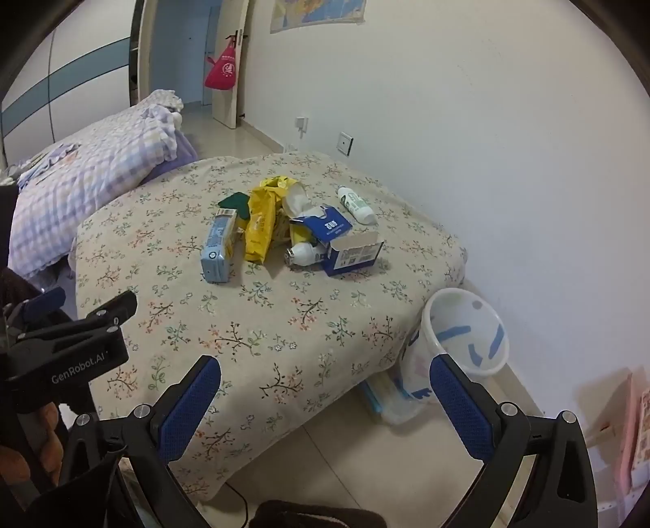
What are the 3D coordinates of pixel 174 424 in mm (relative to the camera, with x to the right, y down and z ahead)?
(-52, 47, 64)

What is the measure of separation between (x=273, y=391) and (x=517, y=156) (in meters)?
0.706

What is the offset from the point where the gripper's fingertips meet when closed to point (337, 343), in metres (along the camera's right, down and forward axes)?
(0.013, 0.037, 0.182)

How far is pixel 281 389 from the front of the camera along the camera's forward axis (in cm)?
26.8

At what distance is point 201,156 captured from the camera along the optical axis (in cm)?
143.5

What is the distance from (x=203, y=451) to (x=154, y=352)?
135 mm

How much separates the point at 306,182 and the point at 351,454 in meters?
0.659

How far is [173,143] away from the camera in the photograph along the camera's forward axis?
17.91 inches

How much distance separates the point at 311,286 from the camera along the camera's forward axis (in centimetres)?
36.3

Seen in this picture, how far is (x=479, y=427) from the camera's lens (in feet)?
0.206

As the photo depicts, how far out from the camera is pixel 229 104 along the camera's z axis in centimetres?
170.2

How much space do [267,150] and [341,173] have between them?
1.251 metres

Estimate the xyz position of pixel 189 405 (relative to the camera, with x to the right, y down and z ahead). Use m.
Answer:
(-0.052, 0.046, 0.077)

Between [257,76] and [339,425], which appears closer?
[339,425]

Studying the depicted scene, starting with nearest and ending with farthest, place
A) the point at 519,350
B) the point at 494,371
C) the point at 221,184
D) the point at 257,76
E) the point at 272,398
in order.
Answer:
the point at 272,398
the point at 494,371
the point at 221,184
the point at 519,350
the point at 257,76

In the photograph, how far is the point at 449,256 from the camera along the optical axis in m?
0.478

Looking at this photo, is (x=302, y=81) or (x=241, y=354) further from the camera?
(x=302, y=81)

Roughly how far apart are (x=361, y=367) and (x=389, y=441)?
314mm

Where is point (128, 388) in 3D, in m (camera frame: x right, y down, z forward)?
(-0.242, 0.126, 0.215)

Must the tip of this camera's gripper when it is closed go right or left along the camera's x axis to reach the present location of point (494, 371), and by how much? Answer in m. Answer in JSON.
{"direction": "right", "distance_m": 0.270}

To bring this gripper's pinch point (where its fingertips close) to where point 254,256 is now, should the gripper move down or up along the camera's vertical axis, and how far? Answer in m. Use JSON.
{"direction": "up", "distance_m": 0.079}

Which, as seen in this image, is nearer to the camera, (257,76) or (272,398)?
(272,398)

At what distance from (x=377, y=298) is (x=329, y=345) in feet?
0.363

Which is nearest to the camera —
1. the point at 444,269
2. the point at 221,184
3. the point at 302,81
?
the point at 444,269

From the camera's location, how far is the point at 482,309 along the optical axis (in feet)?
1.422

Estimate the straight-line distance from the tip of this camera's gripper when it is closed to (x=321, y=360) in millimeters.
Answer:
178

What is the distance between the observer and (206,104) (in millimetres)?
2748
